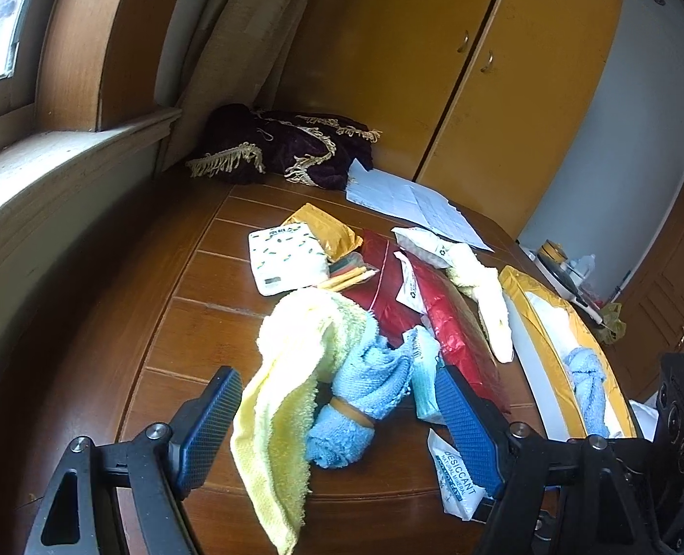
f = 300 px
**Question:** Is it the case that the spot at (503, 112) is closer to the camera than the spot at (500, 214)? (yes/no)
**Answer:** Yes

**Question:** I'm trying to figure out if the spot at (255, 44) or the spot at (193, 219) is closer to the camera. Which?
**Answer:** The spot at (193, 219) is closer.

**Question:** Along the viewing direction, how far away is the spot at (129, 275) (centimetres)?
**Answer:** It's roughly 19.5 centimetres from the lens.

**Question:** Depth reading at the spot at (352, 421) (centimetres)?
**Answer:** About 13.1 centimetres from the camera.

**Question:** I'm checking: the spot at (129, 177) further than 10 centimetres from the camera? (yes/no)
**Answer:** Yes

